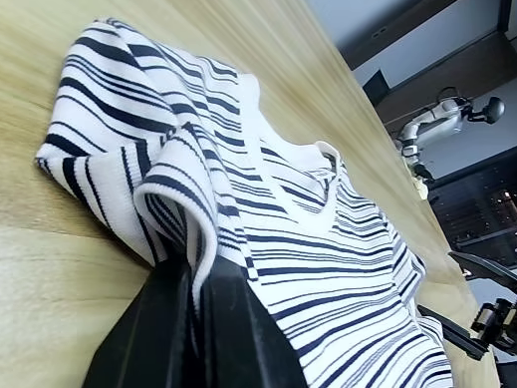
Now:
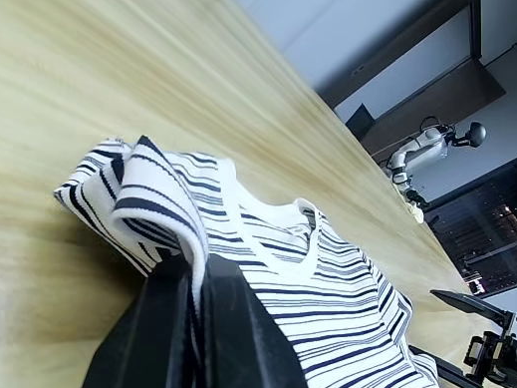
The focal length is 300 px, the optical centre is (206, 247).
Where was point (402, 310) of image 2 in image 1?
[416, 271]
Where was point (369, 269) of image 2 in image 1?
[385, 226]
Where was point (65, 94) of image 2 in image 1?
out of view
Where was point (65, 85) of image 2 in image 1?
out of view
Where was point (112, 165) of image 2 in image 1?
on the gripper
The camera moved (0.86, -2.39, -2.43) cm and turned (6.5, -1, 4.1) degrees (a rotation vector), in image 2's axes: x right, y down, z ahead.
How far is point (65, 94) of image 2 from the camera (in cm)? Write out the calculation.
Same point in image 1: out of view, so can't triangulate
Depth by eye ≈ 16.2 cm
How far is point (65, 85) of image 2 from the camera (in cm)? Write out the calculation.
Same point in image 1: out of view, so can't triangulate
Depth by eye ≈ 16.5 cm
